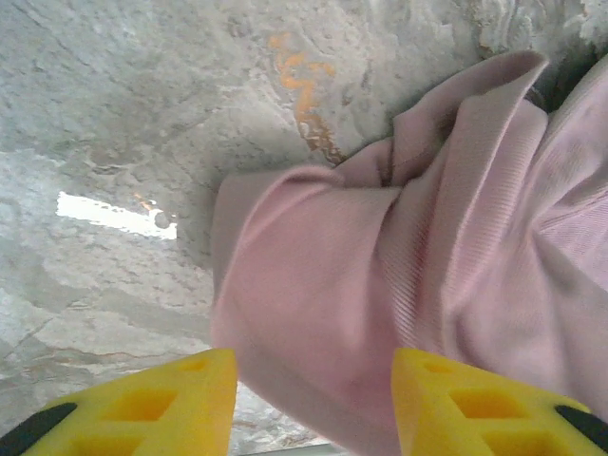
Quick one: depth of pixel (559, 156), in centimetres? 15.7 cm
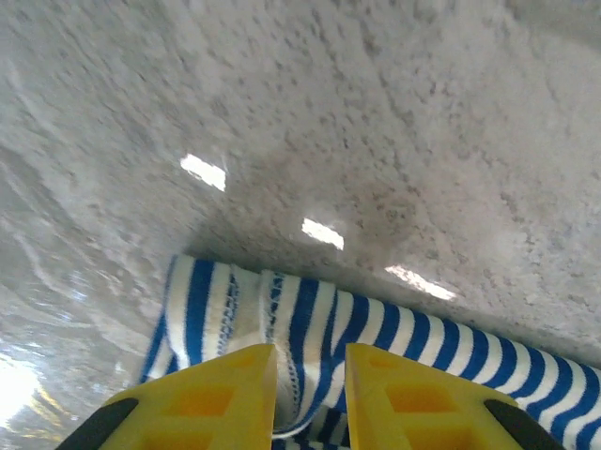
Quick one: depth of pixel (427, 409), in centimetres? 6.9 cm
